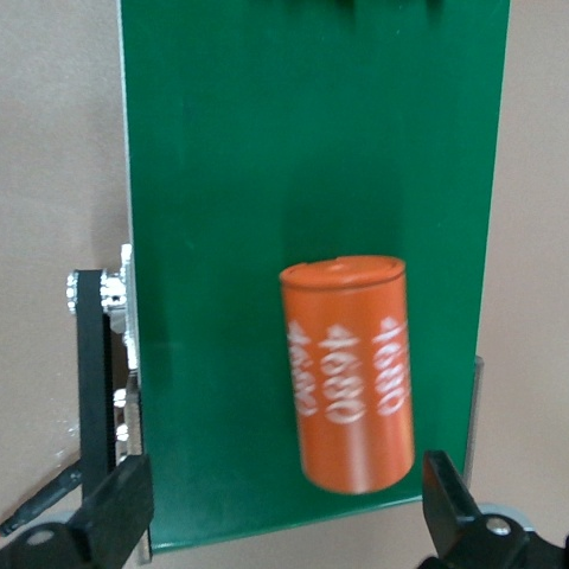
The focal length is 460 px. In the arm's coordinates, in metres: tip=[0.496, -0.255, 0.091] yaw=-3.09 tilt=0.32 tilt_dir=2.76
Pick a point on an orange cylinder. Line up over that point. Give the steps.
Orange cylinder: pixel (345, 307)
Going straight down, the gripper lands at: (272, 420)
Gap right in the image ~ 0.020 m
Gap up in the image ~ 0.057 m
Image right, in the arm's axes = (cos(yaw), sin(yaw)) = (cos(-3.09), sin(-3.09)) = (-0.999, -0.052)
Image up, in the arm's axes = (-sin(yaw), cos(yaw)) = (0.052, -0.999)
Move = gap right * image right + gap up * image up = 0.020 * (-0.999, -0.052) + 0.057 * (0.052, -0.999) = (-0.017, -0.058) m
Target = tip + move = (0.496, -0.255) + (-0.017, -0.058) = (0.479, -0.313) m
Length of the move = sqrt((-0.017)**2 + (-0.058)**2) = 0.060 m
Lined up to begin with (within 0.02 m)? 0.060 >= 0.02, so no
